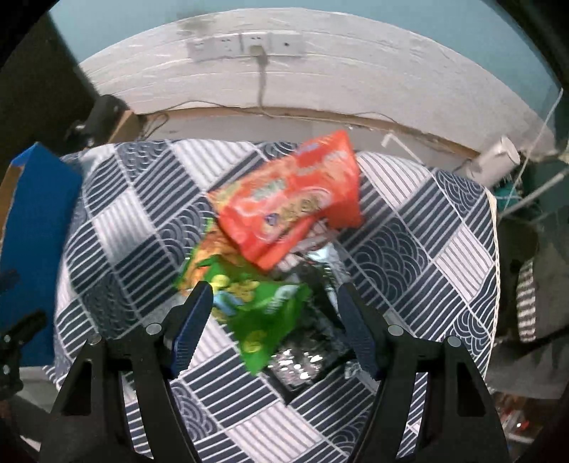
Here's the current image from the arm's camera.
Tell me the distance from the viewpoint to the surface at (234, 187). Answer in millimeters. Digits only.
203
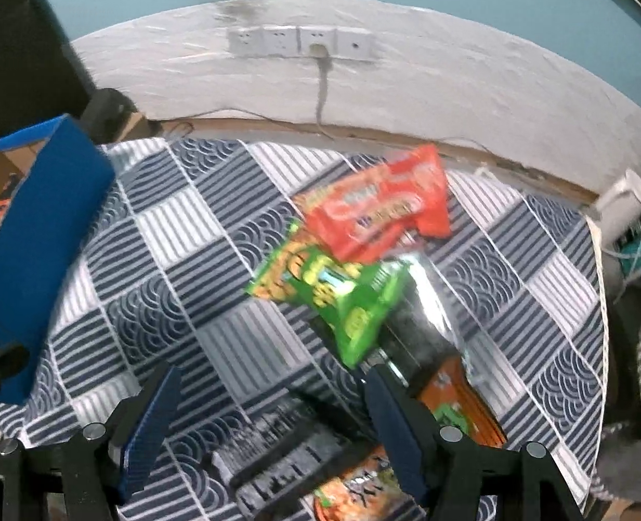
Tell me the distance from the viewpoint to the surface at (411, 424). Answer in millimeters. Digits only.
79
